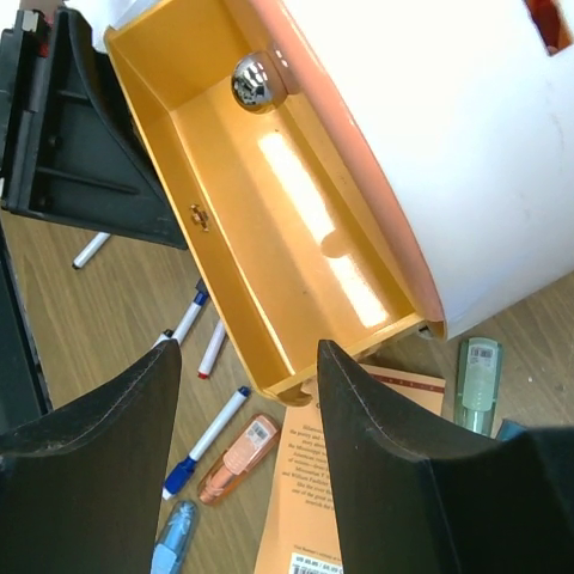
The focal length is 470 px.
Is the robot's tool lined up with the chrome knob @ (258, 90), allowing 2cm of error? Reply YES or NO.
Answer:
NO
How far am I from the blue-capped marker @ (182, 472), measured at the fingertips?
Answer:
26.8cm
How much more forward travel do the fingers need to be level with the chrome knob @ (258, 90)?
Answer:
9.1cm
